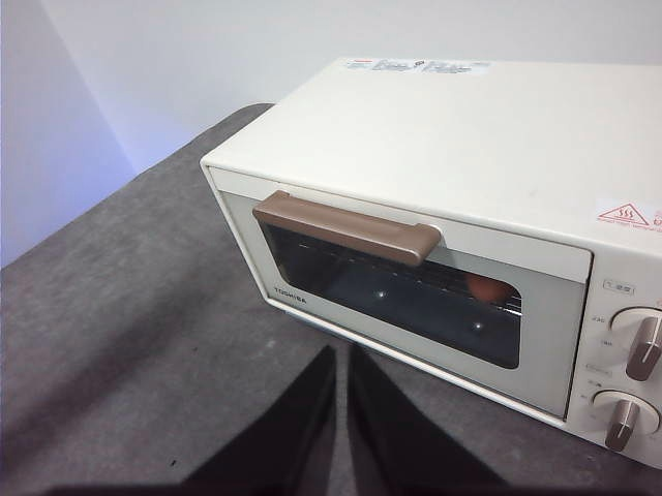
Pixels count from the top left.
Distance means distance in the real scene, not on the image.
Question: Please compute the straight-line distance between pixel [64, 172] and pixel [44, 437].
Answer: About 41.5 in

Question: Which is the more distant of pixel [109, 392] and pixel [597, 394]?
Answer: Pixel [109, 392]

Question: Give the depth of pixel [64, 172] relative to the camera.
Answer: About 51.5 in

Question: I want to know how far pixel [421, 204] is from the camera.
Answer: About 10.9 in

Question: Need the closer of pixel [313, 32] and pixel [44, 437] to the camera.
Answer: Pixel [44, 437]

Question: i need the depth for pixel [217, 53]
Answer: About 38.1 in

